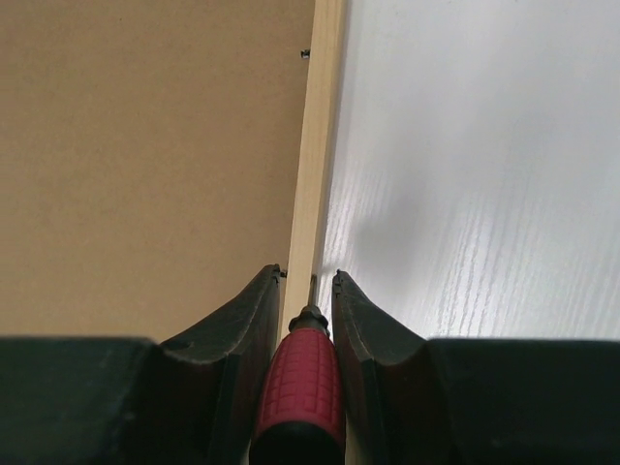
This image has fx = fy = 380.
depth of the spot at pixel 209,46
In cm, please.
24.2 cm, roughly.
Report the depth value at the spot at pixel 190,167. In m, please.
Approximately 0.252 m.
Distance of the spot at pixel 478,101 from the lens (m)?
About 0.204 m.
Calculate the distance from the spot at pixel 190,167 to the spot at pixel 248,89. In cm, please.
I get 6.4 cm.
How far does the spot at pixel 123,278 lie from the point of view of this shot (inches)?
Roughly 10.8 in.
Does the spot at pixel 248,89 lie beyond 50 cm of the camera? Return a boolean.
False
